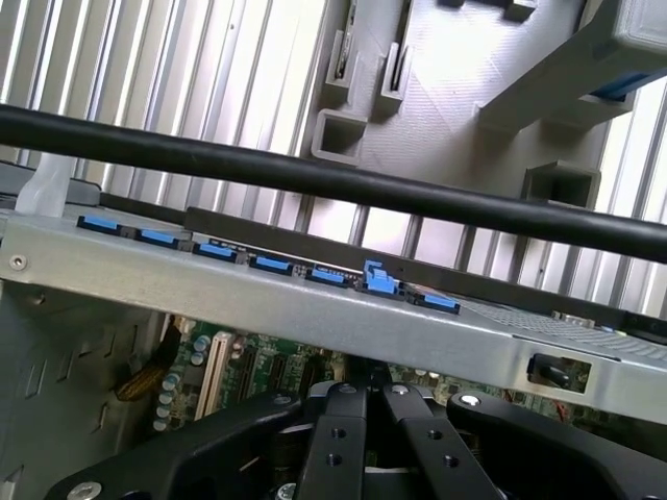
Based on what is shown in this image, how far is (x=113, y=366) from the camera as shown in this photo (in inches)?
8.51

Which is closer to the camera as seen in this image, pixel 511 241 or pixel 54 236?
pixel 54 236

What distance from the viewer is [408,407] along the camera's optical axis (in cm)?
10.7

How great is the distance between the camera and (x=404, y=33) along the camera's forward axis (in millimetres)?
275

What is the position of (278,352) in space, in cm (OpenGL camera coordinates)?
(-3.6, -6.6, -27.6)

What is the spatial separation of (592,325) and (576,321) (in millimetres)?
13

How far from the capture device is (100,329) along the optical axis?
0.19 meters

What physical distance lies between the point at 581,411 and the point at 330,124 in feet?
0.85

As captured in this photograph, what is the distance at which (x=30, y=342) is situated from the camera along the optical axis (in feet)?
0.47

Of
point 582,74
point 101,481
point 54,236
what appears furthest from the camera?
point 582,74

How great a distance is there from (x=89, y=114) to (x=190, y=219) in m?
0.10

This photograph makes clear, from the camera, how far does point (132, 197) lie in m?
0.29

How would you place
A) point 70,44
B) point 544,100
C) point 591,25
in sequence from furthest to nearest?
point 70,44, point 544,100, point 591,25

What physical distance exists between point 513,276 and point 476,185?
2.86 inches

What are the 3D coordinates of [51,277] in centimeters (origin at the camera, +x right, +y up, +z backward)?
(-8.1, -0.7, -11.8)

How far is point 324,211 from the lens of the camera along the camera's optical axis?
0.29m

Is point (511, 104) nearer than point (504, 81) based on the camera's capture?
Yes

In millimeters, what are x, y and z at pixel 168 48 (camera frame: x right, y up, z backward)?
(-115, 144, -284)

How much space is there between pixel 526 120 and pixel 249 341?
0.765 feet

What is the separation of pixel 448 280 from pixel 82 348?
0.22 metres

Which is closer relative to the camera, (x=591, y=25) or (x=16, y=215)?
(x=16, y=215)

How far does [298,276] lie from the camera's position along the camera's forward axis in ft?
0.48

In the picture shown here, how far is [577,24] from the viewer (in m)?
0.29
